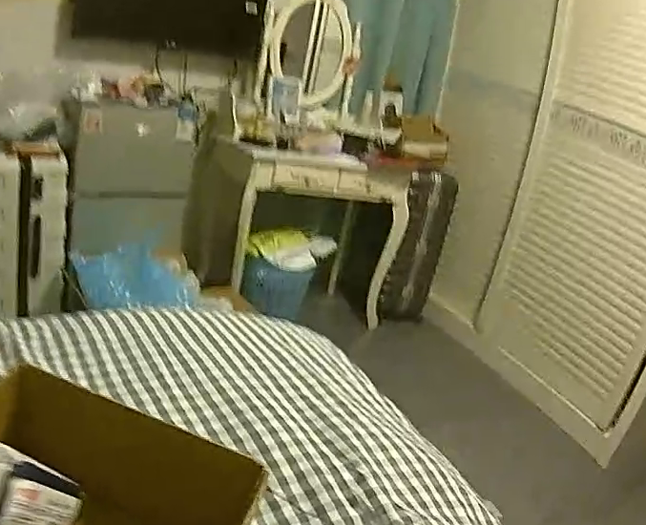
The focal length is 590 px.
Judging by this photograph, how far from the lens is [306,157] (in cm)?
211.4

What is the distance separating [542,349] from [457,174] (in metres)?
0.888

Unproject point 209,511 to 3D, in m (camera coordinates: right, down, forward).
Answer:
(-0.082, 0.190, 0.418)

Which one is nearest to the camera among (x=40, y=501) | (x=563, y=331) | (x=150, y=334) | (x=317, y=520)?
(x=40, y=501)

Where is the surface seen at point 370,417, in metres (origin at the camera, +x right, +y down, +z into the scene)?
(0.057, 0.170, 0.647)

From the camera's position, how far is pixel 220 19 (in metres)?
2.088

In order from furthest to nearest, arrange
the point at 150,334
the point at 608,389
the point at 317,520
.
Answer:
the point at 608,389, the point at 150,334, the point at 317,520

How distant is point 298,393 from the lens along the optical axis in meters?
0.658

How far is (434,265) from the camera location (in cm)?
263.3

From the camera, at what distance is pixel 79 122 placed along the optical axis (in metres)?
1.644

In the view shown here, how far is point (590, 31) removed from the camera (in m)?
2.058

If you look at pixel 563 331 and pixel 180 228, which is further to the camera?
pixel 563 331

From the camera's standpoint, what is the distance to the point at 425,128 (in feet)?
7.953

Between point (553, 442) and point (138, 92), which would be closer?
point (138, 92)

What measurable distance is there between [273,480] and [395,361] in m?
1.810

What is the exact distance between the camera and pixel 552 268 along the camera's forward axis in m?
2.285

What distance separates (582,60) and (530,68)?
0.918 ft

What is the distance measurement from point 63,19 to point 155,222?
81.7 centimetres

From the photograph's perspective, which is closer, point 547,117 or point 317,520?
point 317,520

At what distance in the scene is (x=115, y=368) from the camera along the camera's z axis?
608 millimetres

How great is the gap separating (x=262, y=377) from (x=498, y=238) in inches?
80.92

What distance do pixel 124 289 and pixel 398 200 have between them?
120.9 centimetres

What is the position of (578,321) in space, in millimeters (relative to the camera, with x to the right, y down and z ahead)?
(1023, 178, 2168)
